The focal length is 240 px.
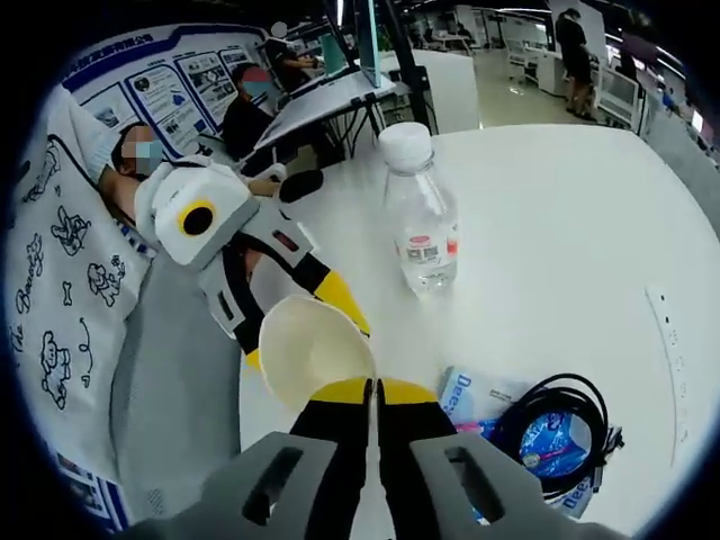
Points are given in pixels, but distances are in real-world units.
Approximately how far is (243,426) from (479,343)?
0.30 meters

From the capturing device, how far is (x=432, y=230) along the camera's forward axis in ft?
0.54

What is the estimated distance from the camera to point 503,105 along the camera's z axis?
6.462ft

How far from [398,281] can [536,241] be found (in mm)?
187

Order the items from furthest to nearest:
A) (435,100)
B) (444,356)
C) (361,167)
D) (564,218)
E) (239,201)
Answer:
(435,100) → (361,167) → (564,218) → (444,356) → (239,201)

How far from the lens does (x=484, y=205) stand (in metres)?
0.30

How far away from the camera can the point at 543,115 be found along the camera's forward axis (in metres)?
1.71

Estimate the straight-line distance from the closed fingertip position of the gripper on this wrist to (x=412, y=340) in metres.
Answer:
0.11

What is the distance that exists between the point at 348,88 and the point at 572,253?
18.98 inches

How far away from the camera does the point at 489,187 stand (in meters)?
0.32

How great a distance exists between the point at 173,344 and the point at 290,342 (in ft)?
0.74

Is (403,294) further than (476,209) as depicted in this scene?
No

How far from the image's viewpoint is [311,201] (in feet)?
1.39

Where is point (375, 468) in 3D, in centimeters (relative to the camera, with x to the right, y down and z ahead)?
(0.3, 18.7, 17.1)

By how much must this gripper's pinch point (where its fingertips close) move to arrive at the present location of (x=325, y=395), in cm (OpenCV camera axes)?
(-3.0, -0.6, -4.2)

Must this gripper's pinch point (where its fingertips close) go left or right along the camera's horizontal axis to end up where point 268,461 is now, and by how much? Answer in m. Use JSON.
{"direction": "left", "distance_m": 0.038}

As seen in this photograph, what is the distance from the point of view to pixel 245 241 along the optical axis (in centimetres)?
17.3

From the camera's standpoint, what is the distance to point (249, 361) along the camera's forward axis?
146 millimetres

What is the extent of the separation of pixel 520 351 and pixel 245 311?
0.25 metres

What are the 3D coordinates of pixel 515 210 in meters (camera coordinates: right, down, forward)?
(0.203, -0.089, 0.283)

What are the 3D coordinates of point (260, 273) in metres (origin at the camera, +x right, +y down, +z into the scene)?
(-0.182, 0.000, 0.359)

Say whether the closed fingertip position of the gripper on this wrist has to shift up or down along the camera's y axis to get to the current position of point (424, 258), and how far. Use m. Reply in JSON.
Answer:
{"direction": "up", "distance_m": 0.068}

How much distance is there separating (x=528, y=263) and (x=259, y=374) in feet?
1.18

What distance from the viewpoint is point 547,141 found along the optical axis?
0.35 m

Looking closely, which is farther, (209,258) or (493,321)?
(493,321)

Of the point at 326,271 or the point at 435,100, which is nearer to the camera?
the point at 326,271

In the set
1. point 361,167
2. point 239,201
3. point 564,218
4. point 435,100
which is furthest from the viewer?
point 435,100
